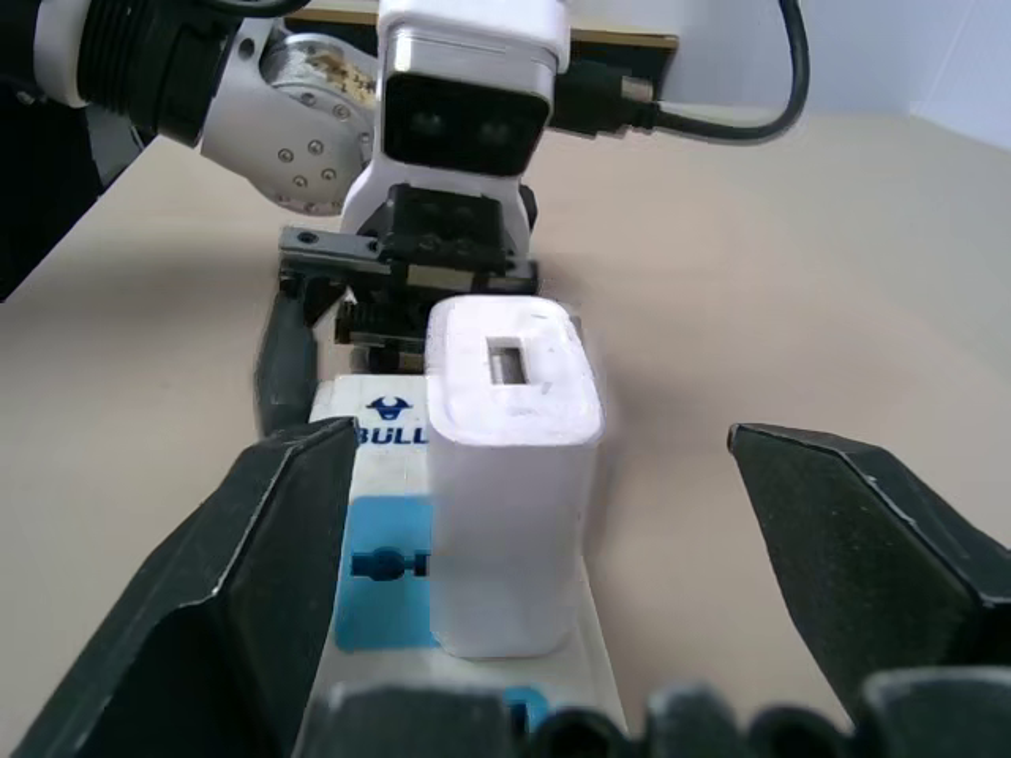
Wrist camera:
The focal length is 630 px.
> Camera distance of the charger?
9.4 centimetres
> Give me the longest visible dimension of the charger.
6.6 centimetres
> Would you mind estimating how wide the charger is?
2.5 centimetres
